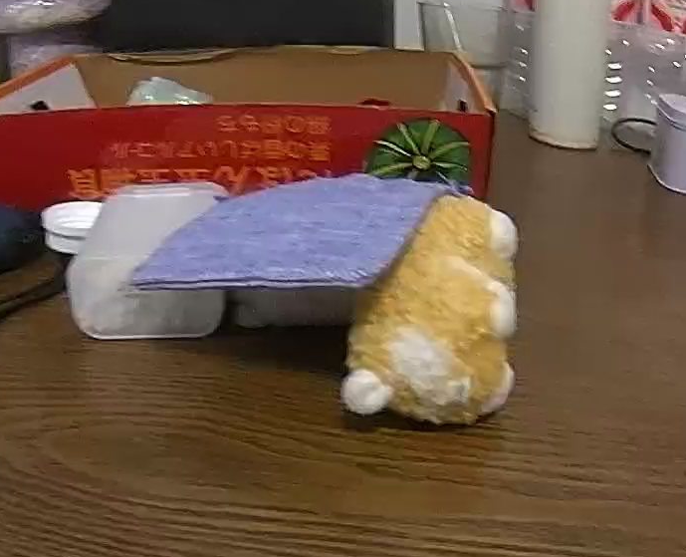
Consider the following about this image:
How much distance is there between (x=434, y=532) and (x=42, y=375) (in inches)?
6.54

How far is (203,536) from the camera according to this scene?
0.203 metres

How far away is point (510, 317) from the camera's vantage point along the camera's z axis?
0.239 metres

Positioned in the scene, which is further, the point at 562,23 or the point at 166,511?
the point at 562,23

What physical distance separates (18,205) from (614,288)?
13.39 inches

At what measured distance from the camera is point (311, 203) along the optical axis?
0.931 ft

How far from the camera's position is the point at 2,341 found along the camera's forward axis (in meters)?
0.298

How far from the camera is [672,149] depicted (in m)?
0.512

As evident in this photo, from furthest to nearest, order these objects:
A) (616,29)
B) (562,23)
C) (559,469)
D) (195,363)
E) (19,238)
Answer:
(616,29) → (562,23) → (19,238) → (195,363) → (559,469)

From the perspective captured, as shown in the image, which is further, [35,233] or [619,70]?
[619,70]

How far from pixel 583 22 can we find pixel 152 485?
0.498 metres

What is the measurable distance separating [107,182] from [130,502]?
0.789ft

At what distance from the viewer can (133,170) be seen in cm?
40.3

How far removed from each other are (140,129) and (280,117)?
0.076 metres

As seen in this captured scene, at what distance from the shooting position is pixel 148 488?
22.0 cm

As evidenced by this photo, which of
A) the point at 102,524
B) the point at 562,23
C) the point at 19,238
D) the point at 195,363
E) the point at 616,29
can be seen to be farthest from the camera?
the point at 616,29

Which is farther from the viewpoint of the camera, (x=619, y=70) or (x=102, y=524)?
(x=619, y=70)

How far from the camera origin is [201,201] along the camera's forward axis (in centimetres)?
33.4

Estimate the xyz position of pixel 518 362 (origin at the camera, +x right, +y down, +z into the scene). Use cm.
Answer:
(7.1, 3.2, 29.5)

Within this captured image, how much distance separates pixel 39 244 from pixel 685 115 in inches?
17.50

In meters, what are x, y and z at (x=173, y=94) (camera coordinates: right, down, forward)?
(-0.116, -0.133, 0.508)

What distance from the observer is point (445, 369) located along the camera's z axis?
232 millimetres

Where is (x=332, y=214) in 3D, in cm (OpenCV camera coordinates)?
(-0.4, -2.3, 27.0)
